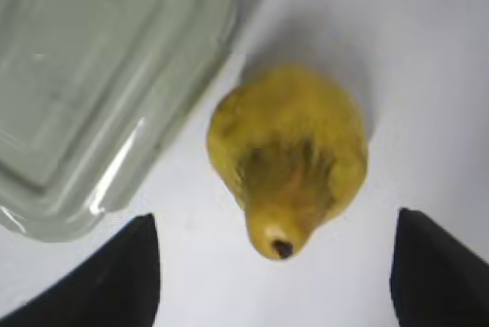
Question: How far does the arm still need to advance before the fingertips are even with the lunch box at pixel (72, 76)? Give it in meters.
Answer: Approximately 0.080 m.

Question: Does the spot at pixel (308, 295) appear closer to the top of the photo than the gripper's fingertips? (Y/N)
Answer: N.

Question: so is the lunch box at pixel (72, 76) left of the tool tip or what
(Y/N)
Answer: Y.

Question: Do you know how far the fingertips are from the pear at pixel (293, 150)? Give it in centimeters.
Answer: Approximately 6.2 cm.

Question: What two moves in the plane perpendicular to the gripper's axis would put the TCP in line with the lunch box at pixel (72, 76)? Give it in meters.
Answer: Left by 0.075 m; up by 0.022 m.

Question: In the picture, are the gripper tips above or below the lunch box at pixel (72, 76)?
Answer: Below.

